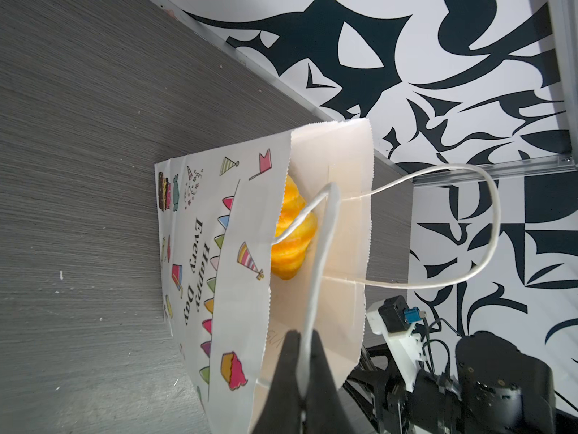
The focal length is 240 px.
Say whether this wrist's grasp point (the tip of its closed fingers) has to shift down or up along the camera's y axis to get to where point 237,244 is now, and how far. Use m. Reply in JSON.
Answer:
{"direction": "up", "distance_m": 0.030}

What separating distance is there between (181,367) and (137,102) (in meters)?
0.372

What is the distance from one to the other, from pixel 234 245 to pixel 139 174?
0.263m

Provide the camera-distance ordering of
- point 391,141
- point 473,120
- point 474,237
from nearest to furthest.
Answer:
1. point 473,120
2. point 391,141
3. point 474,237

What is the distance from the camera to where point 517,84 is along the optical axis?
0.435m

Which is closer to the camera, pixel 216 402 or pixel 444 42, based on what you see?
pixel 216 402

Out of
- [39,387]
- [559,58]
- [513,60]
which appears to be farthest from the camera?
[513,60]

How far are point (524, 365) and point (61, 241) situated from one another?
1.638 feet

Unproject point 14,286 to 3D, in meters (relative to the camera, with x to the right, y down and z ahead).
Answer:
(-0.300, 0.071, 0.283)

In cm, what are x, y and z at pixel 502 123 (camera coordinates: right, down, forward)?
(50.8, -20.7, 54.7)

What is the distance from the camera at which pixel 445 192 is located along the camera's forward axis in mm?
830

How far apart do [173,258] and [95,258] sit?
0.417ft

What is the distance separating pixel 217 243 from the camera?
0.190 metres

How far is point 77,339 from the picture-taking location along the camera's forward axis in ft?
1.033

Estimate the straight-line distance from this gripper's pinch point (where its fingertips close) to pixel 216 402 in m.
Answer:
0.119

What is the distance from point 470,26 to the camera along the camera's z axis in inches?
14.00

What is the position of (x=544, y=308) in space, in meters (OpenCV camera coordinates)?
(0.658, 0.220, 0.602)

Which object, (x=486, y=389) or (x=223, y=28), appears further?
(x=223, y=28)

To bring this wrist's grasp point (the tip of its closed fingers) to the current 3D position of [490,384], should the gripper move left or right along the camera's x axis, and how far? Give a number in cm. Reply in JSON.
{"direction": "right", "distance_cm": 17.1}

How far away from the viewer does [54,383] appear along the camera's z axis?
303 millimetres

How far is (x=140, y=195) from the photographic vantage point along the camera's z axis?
0.354m

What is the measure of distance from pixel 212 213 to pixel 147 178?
21.8 centimetres

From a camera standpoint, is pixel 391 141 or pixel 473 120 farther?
pixel 391 141

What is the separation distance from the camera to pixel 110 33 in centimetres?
33.4

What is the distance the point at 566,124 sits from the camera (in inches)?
19.58

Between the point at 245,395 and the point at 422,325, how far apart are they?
0.787 ft

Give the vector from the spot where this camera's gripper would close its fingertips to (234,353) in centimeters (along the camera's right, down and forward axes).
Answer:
(-3.8, 3.6, 6.7)
